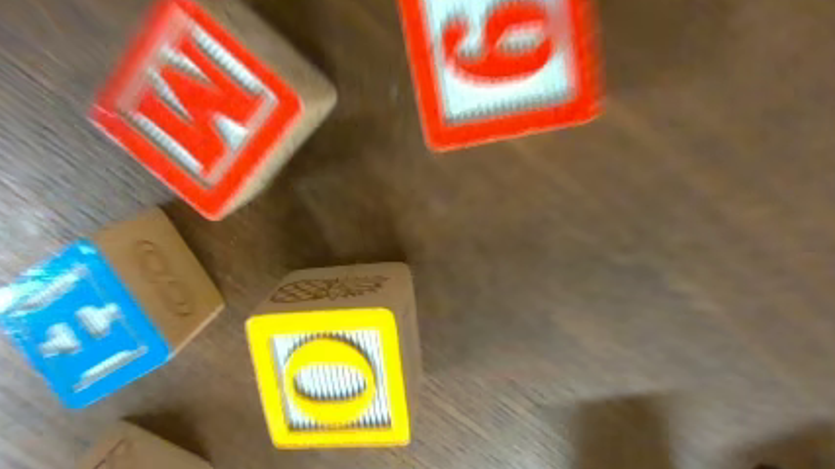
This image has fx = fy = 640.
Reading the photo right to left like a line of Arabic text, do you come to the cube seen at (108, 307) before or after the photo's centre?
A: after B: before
A: after
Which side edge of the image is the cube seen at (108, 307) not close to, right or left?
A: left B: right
B: right
